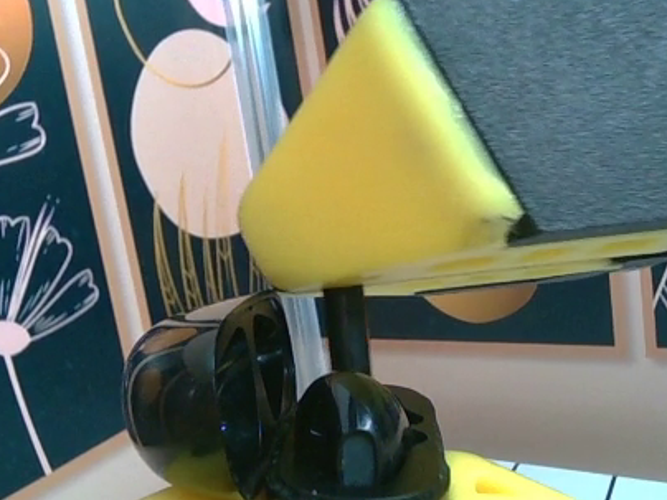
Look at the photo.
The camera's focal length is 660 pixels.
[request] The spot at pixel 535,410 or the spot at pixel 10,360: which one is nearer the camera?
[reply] It's the spot at pixel 10,360.
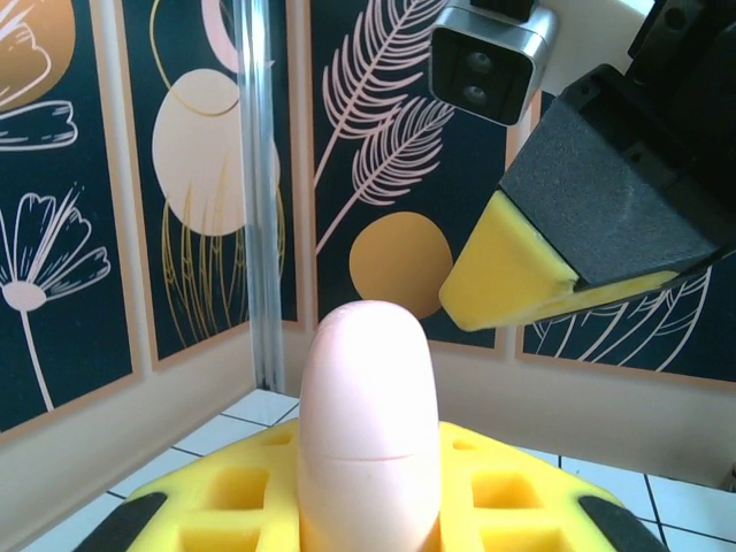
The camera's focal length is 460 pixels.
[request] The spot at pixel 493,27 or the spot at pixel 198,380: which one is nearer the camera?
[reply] It's the spot at pixel 493,27.
